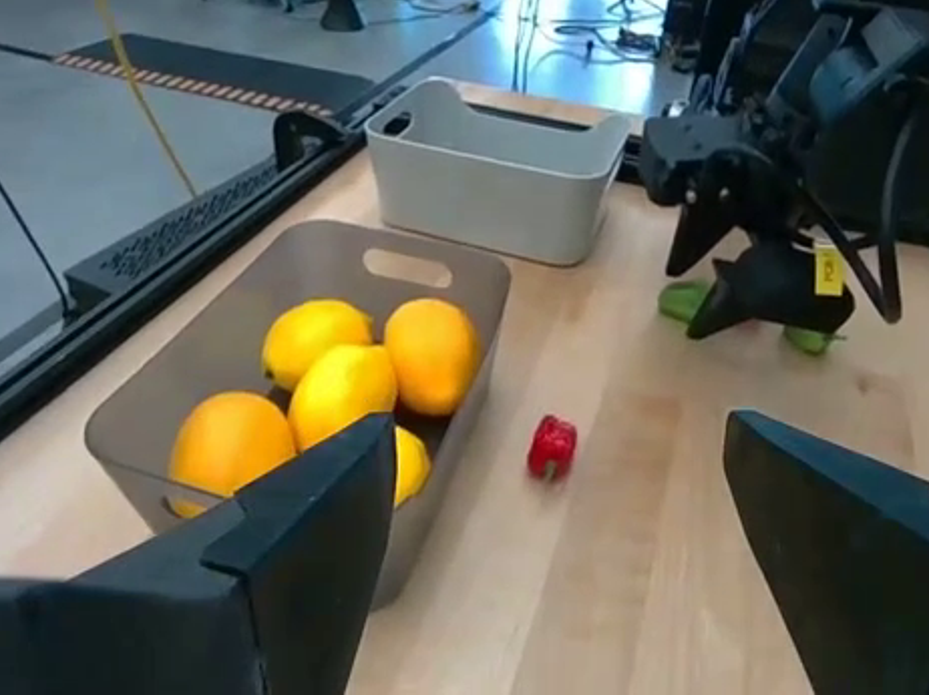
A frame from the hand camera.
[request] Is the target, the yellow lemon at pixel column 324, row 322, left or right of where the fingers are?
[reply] left
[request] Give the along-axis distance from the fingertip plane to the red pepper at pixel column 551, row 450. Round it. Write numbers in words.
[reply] twenty-one centimetres
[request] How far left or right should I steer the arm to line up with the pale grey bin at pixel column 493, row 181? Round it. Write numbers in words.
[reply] two centimetres to the left
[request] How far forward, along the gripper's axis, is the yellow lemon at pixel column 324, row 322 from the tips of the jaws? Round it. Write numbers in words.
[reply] twenty-five centimetres
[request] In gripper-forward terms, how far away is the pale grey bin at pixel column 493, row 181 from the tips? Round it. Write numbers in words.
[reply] thirty-nine centimetres
